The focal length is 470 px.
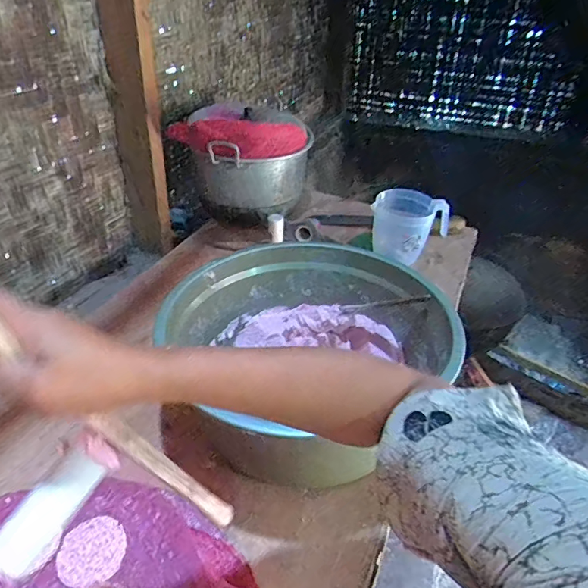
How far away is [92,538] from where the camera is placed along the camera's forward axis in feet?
1.825

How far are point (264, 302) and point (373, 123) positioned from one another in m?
1.583

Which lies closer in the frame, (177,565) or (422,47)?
(177,565)

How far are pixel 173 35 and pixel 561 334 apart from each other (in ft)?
6.338

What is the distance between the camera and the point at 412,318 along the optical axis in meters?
0.749

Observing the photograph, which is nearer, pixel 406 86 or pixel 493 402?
pixel 493 402

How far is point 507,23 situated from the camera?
5.452ft

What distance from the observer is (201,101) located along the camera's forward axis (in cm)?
128.9

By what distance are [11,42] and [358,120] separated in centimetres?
155.7

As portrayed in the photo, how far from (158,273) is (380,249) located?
50.2 cm

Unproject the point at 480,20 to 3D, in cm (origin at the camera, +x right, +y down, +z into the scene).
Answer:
(67.8, -99.5, 169.8)

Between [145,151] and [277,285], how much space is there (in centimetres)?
49.0

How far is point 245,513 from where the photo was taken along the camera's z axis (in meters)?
0.602

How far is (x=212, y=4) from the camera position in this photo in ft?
3.967

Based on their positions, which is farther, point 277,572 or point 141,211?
point 141,211

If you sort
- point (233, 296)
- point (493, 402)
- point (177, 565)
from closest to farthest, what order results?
point (493, 402) < point (177, 565) < point (233, 296)

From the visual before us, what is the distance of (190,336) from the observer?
742 millimetres

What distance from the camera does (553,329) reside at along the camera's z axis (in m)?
2.057

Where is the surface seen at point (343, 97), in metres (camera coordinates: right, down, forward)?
(0.220, -0.873, 2.068)

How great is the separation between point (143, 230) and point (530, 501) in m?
1.123

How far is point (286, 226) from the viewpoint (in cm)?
110.4

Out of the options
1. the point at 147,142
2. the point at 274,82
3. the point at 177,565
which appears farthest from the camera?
the point at 274,82

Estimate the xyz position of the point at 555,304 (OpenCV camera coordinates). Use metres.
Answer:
(1.097, 0.046, 1.953)
